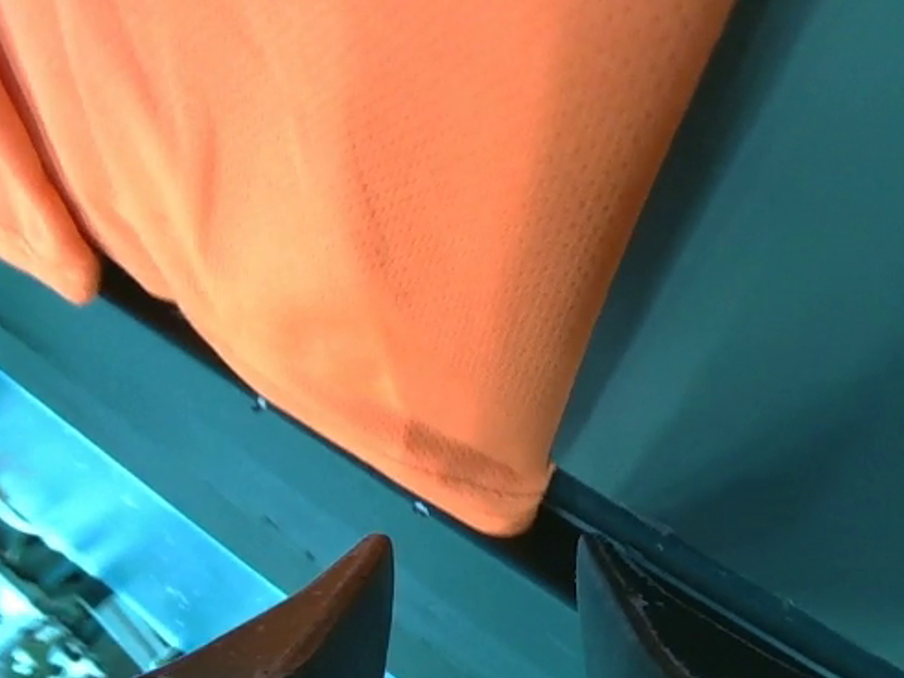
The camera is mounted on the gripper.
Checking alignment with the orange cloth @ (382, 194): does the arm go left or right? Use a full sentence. Relative to my fingers, the orange cloth @ (382, 194) is on my left.
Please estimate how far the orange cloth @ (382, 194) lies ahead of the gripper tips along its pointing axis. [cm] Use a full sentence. Along the tool axis, the orange cloth @ (382, 194) sits beyond the tool tip by 0.7 cm.
